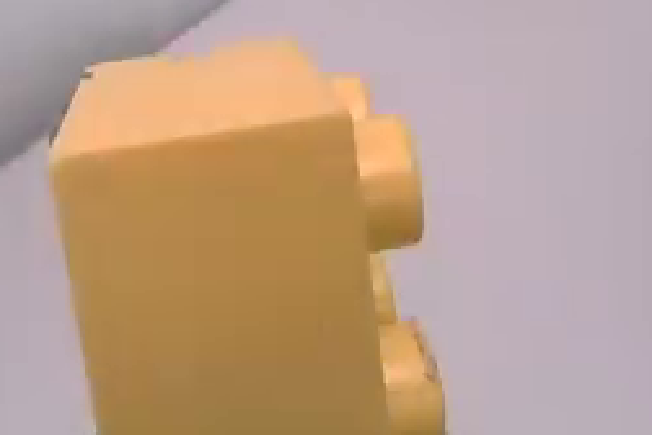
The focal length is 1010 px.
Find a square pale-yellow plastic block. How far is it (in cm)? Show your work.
Position in the image: (203, 174)
Edge pixels: (93, 398), (380, 355)
Span in pixels = √((380 - 93)² + (398 - 355)²) = 290 px
True span ≈ 2.0 cm
Distance from the camera = focal length × true span / span in pixels = 1010 × 2.0 / 290 = 7.0 cm
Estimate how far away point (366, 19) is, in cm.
46.2
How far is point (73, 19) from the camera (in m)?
0.47
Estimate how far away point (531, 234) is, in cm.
35.9
